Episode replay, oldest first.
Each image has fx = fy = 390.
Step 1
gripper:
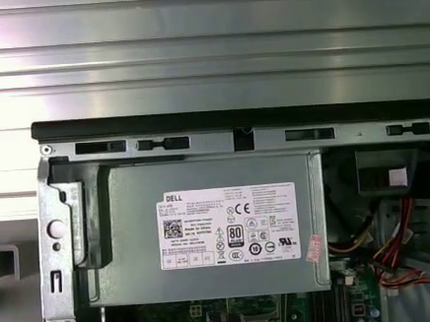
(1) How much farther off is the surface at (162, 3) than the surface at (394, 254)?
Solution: 7cm
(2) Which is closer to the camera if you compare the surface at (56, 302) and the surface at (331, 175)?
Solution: the surface at (56, 302)
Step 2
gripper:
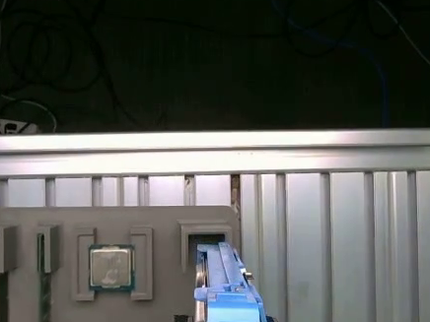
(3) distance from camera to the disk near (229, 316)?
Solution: 12cm
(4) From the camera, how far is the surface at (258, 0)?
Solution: 121cm
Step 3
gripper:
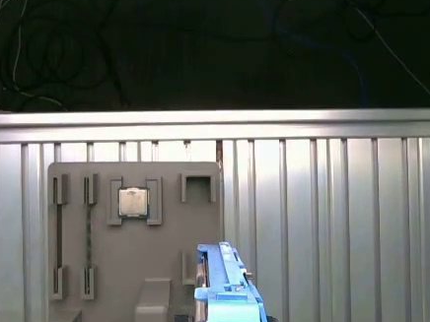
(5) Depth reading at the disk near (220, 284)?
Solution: 15cm
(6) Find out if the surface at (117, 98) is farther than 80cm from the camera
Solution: yes
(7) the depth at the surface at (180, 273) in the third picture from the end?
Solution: 21cm
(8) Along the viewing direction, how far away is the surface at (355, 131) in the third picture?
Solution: 50cm
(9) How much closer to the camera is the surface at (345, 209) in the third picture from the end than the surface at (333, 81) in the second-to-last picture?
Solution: 86cm
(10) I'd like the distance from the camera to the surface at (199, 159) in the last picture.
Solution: 48cm
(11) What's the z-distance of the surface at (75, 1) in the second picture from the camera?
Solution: 117cm
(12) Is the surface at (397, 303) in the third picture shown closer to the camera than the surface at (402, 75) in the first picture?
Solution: no
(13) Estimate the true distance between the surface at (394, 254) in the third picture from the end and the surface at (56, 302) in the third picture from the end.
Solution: 26cm
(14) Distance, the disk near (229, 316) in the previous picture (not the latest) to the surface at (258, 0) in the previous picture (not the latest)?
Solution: 122cm
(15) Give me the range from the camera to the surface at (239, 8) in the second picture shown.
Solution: 121cm
